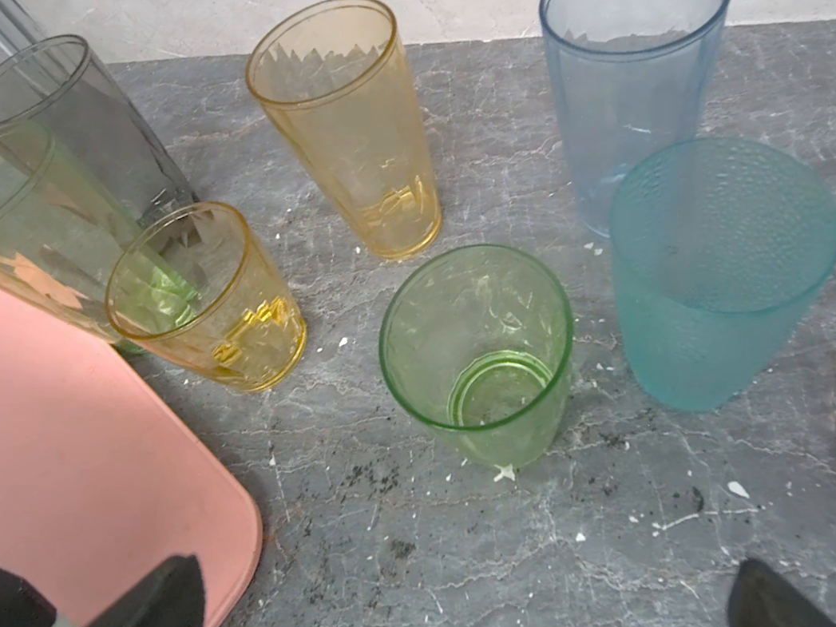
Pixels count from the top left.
(1) Tell me: does a rightward step of the gripper take it toward the short green tumbler at pixel (x=501, y=378)? Answer in JSON.
Solution: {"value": true}
(2) Which way along the image's horizontal axis does the pink tray at pixel (x=16, y=442) need to go to meet the short green tumbler at pixel (x=501, y=378)? Reply with left or right. Answer in JSON.
Solution: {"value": "right"}
(3) Is it true that advancing the gripper 500 millimetres would make its fingertips overshoot the pink tray at pixel (x=16, y=442)? Answer in JSON.
Solution: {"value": true}
